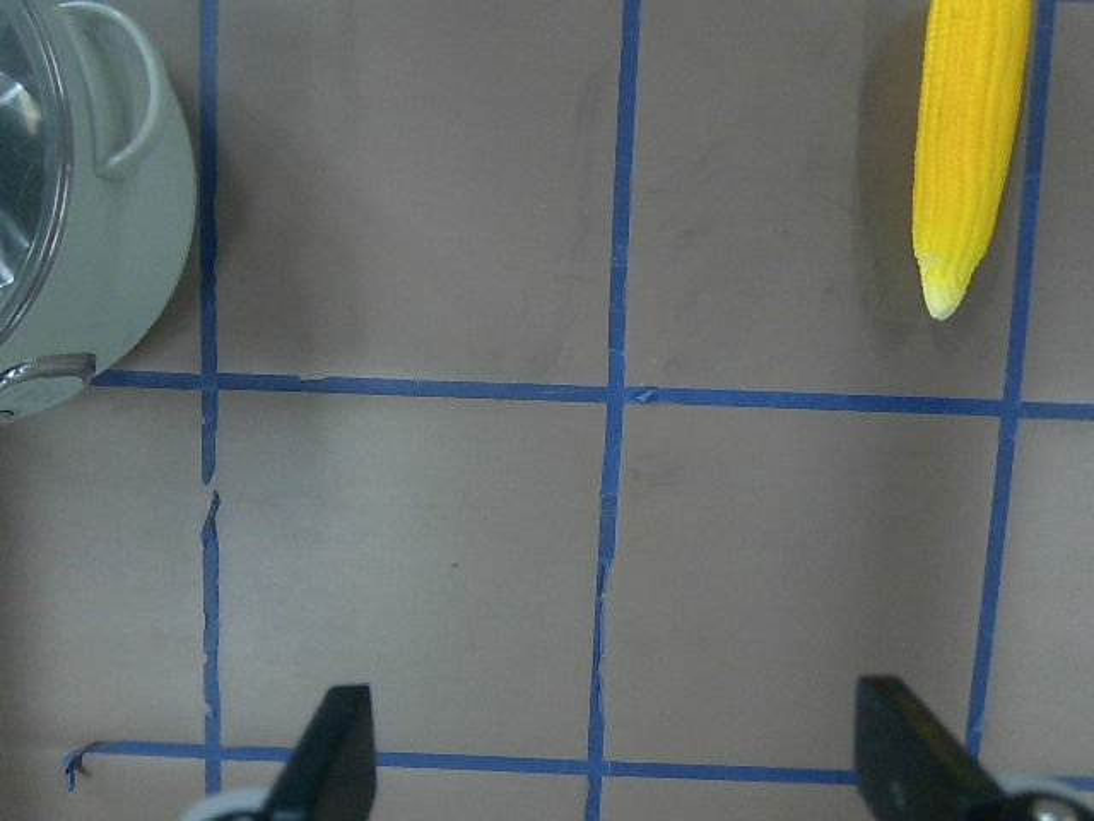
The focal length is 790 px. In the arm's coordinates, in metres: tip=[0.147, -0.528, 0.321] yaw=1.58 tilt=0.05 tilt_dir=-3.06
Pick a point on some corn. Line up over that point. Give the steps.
Corn: pixel (978, 38)
Spot straight below the gripper: (577, 481)
Gap right in the image ≈ 0.212 m
Gap up in the image ≈ 0.235 m
Image right, in the arm's axes = (cos(yaw), sin(yaw)) = (cos(1.58), sin(1.58)) = (-0.009, 1.000)
Image up, in the arm's axes = (-sin(yaw), cos(yaw)) = (-1.000, -0.009)
Move = gap right × image right + gap up × image up = 0.212 × (-0.009, 1.000) + 0.235 × (-1.000, -0.009) = (-0.237, 0.210) m
Goal = tip + move = (0.147, -0.528) + (-0.237, 0.210) = (-0.090, -0.318) m
Length of the move = √((-0.237)² + 0.210²) = 0.317 m
Lined up before moving (within 0.02 m)? 0.317 ≥ 0.02, so no
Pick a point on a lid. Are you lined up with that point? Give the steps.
Lid: pixel (28, 255)
Spot straight below the gripper: (577, 481)
Gap right in the image ≈ -0.235 m
Gap up in the image ≈ 0.121 m
Image right, in the arm's axes = (cos(yaw), sin(yaw)) = (cos(1.58), sin(1.58)) = (-0.009, 1.000)
Image up, in the arm's axes = (-sin(yaw), cos(yaw)) = (-1.000, -0.009)
Move = gap right × image right + gap up × image up = -0.235 × (-0.009, 1.000) + 0.121 × (-1.000, -0.009) = (-0.119, -0.236) m
Goal = tip + move = (0.147, -0.528) + (-0.119, -0.236) = (0.028, -0.764) m
Length of the move = √((-0.119)² + (-0.236)²) = 0.264 m
Lined up (within 0.02 m)? 0.264 ≥ 0.02, so no
